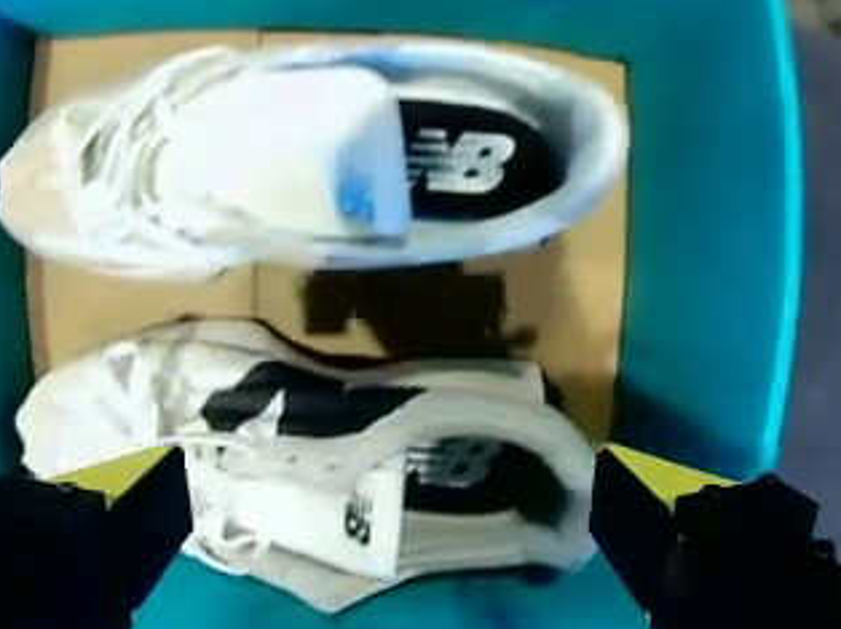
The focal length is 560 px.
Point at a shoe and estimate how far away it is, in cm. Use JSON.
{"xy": [180, 180], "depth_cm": 19.7}
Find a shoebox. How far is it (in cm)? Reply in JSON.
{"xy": [657, 311], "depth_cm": 27.8}
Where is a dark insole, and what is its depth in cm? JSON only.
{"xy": [483, 164], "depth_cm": 25.7}
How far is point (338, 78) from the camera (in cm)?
18.7
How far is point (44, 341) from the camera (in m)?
0.284
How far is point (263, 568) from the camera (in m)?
0.196
